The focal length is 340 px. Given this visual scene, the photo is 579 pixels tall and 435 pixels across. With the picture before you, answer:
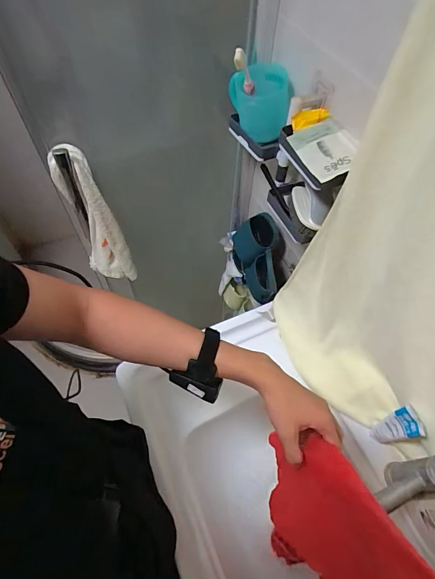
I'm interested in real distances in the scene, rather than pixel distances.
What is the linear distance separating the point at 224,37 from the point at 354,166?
31.5cm

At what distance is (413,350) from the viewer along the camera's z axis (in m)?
0.499

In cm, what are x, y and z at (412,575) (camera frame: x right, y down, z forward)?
(15.9, 23.4, 28.1)

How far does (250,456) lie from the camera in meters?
0.718

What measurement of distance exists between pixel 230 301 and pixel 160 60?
66.9cm

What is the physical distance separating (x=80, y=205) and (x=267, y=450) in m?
0.661

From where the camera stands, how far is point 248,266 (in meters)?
0.940

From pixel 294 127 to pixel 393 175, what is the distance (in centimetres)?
20.1

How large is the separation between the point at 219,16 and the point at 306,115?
19.0 centimetres

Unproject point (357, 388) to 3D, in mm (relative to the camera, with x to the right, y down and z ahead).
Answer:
(274, 194, 673)

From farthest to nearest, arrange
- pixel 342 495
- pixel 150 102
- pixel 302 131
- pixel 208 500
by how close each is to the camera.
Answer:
pixel 150 102 > pixel 208 500 > pixel 302 131 > pixel 342 495

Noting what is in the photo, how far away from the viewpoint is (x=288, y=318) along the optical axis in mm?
746

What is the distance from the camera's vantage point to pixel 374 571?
0.315m

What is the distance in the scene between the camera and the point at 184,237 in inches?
41.89

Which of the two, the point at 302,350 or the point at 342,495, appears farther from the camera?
the point at 302,350

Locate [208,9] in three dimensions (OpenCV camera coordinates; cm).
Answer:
(-1.3, -40.2, 49.4)

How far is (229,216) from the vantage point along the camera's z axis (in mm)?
951

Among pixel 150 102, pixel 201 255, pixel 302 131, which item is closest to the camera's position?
pixel 302 131

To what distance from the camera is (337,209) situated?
1.767ft

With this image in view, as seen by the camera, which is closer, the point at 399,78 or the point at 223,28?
the point at 399,78

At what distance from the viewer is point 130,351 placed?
40.9 centimetres

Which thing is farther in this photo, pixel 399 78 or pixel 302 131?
pixel 302 131

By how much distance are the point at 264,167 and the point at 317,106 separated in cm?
15.7
